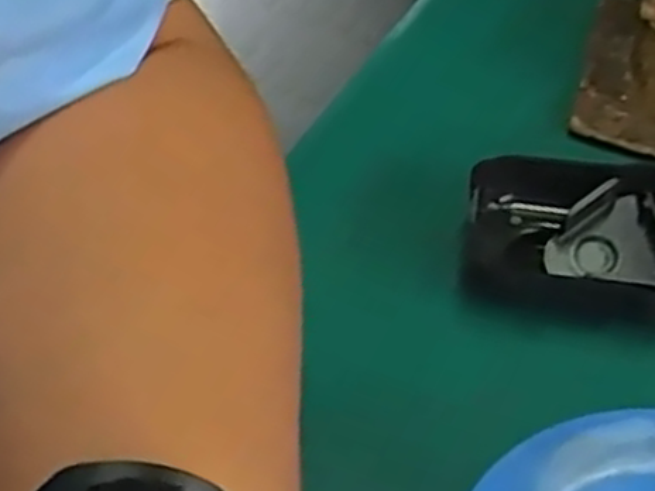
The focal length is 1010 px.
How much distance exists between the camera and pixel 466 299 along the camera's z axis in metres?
0.31

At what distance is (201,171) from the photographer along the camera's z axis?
10.85 inches

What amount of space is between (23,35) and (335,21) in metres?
0.70

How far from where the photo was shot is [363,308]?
352 mm

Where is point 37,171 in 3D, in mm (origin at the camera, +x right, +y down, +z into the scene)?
(-77, -20, 272)

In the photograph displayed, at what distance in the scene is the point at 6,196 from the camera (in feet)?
0.89

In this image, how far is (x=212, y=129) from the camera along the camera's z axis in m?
0.28

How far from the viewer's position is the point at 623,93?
0.37 metres

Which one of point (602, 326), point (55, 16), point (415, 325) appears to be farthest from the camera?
point (415, 325)

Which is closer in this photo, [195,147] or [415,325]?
[195,147]

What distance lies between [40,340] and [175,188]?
0.177ft

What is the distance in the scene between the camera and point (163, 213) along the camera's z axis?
0.27 m

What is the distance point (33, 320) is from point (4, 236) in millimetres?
24

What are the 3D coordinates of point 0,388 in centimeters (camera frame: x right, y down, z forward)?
(-8.6, 3.8, 27.1)

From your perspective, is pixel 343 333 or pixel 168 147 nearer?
pixel 168 147

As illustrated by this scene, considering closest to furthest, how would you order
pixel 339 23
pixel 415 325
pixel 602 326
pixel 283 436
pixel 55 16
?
pixel 55 16
pixel 283 436
pixel 602 326
pixel 415 325
pixel 339 23

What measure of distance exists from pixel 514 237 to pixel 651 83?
0.09 meters

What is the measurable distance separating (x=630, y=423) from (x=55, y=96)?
16.7cm

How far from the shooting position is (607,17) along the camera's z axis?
41.4 centimetres

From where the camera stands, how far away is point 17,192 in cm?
27.2

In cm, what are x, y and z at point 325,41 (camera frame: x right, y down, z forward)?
(-0.2, -18.8, 93.0)

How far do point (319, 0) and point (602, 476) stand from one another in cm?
76.6

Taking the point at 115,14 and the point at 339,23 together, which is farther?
the point at 339,23
